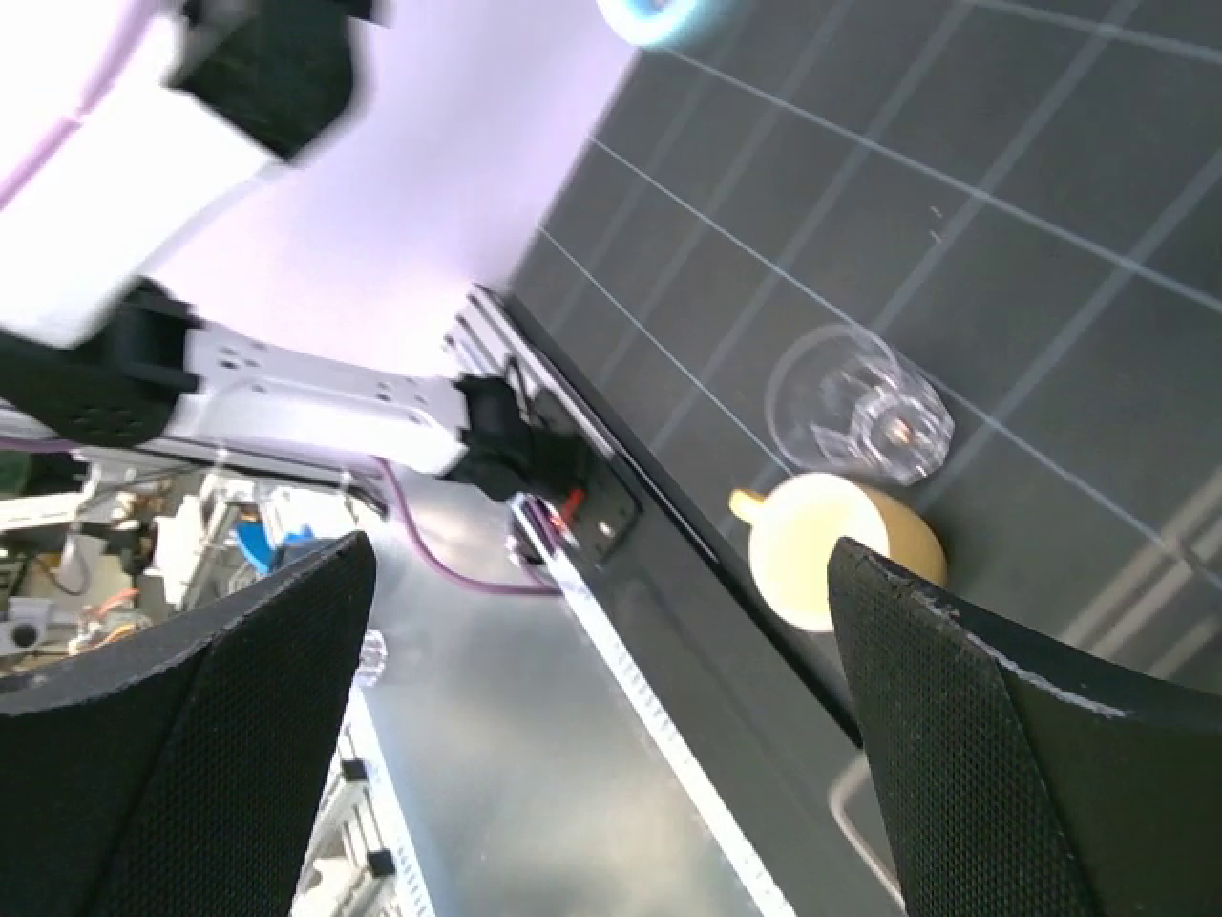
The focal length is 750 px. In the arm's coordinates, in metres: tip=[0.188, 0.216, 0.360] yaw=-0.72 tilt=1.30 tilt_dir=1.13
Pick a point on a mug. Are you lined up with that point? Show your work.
Mug: pixel (816, 511)
Going straight down, the gripper lands at: (1081, 637)
Offset right in the picture: about -0.091 m
Offset up in the picture: about 0.065 m
Picture right, in the arm's axes = (cos(yaw), sin(yaw)) = (cos(-0.72), sin(-0.72)) = (0.752, -0.659)
Picture up, in the arm's axes = (-sin(yaw), cos(yaw)) = (0.659, 0.752)
Move = offset right * picture right + offset up * picture up = -0.091 * (0.752, -0.659) + 0.065 * (0.659, 0.752) = (-0.026, 0.109) m
Goal = tip + move = (0.188, 0.216) + (-0.026, 0.109) = (0.162, 0.325) m
Distance to move = sqrt((-0.026)^2 + 0.109^2) = 0.112 m
Lined up (within 0.02 m)? 0.112 >= 0.02, so no
